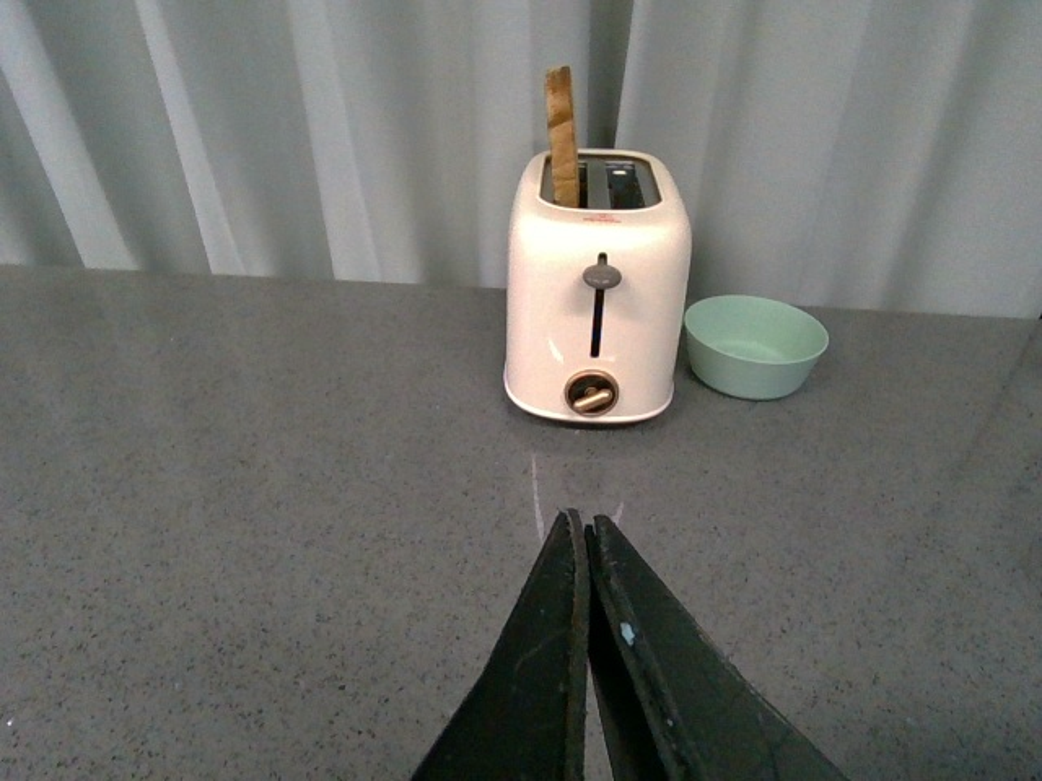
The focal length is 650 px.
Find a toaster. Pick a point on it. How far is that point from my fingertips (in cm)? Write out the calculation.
Where the fingertips would meet: at (577, 536), depth ≈ 10.2 cm
Toaster: at (598, 269), depth ≈ 40.8 cm
Ahead = object depth - fingertip depth = 40.8 - 10.2 = 30.6 cm
Right of the fingertips ≈ 4.0 cm
Down from the fingertips ≈ -10.3 cm
Distance = √(ahead² + right² + down²) = √(30.6² + 4.0² + (-10.3)²) = 32.5 cm
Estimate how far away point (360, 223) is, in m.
0.693
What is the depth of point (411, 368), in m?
0.587
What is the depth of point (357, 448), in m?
0.490
